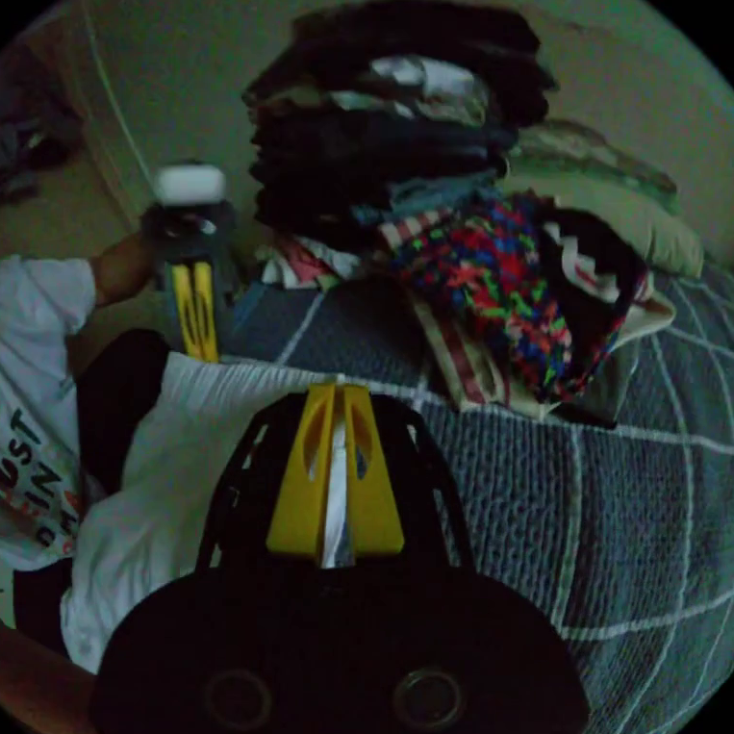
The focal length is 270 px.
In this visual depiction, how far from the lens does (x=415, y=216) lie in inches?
12.45

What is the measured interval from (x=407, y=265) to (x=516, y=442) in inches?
8.26

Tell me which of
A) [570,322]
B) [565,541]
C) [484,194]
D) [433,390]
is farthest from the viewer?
[484,194]

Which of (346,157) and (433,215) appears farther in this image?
(433,215)

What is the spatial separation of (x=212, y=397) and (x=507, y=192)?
51.7 cm

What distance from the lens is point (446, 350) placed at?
0.263 metres

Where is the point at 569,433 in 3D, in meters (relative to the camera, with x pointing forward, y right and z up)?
(0.225, 0.204, -0.061)

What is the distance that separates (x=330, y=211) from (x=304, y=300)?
0.444 feet

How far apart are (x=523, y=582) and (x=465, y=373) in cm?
19.5

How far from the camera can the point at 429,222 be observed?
31.6 cm

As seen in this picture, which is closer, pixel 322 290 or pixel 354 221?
pixel 354 221

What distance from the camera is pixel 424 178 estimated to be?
0.952ft

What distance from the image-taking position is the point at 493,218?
280mm

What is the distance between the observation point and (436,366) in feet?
0.961

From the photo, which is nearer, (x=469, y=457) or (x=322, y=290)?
(x=469, y=457)

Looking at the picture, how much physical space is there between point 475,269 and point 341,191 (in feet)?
0.596

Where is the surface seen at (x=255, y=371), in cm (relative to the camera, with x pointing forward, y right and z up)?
(32.2, -13.9, -0.4)

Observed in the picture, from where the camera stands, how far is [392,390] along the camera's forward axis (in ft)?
0.932

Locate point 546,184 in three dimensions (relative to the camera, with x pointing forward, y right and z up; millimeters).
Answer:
(338, 298, 306)

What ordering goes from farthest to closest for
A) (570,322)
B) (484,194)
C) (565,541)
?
(484,194)
(570,322)
(565,541)

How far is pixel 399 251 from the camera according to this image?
294 mm

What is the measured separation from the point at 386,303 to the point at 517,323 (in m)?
0.185

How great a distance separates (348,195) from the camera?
0.289 meters
